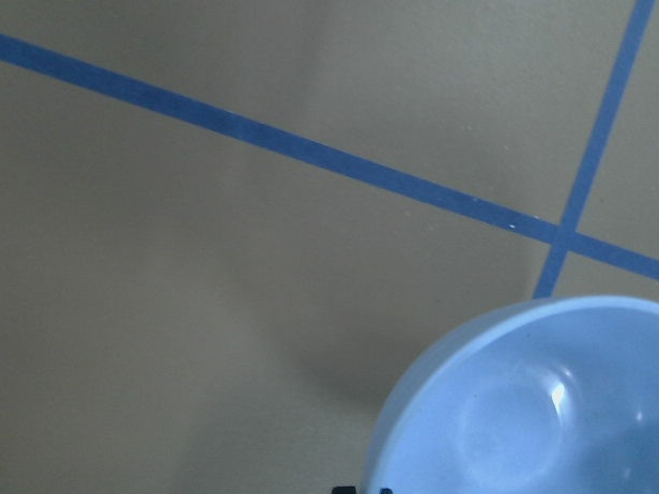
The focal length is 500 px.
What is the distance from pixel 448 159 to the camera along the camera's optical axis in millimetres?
224

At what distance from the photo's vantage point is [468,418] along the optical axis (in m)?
0.20

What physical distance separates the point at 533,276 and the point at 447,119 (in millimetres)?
85

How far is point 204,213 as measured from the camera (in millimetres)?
210

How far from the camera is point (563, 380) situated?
0.657ft

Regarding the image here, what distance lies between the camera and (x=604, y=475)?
198 mm

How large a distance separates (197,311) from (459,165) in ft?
0.44

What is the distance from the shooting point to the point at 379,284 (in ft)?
0.74

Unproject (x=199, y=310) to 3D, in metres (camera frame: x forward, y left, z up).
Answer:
(0.214, 0.056, -0.028)

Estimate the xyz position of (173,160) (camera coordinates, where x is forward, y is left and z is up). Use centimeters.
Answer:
(20.5, 6.4, 3.6)

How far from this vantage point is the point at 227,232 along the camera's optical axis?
212 mm

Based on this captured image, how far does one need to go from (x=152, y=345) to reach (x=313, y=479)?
98 millimetres

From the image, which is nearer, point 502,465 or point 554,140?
point 502,465

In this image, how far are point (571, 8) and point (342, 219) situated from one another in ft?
0.46

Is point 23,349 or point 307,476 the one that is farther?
point 307,476

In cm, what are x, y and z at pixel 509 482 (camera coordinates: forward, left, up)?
(20.1, -7.3, -9.6)

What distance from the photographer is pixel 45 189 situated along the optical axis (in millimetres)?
196

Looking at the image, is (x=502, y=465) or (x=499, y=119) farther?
(x=499, y=119)

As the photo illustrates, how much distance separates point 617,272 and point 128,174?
0.756 ft

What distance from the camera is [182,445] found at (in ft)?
0.72

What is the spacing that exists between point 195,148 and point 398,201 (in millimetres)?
91
